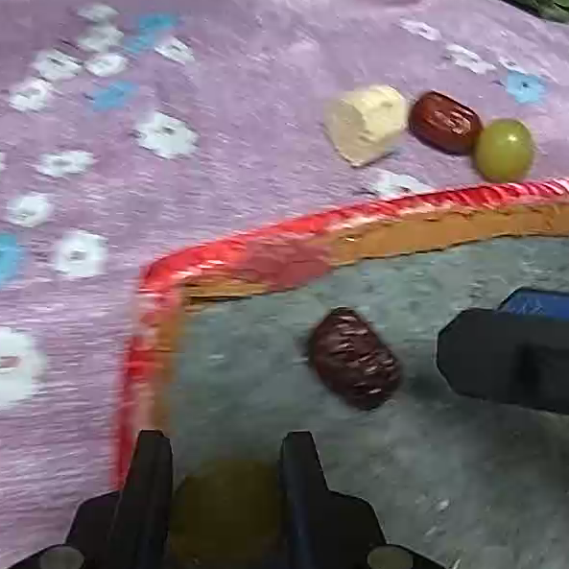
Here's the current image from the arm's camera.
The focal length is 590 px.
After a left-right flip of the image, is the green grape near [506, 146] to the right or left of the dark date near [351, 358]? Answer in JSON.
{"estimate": "left"}
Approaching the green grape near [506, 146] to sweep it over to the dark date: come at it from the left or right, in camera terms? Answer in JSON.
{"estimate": "right"}
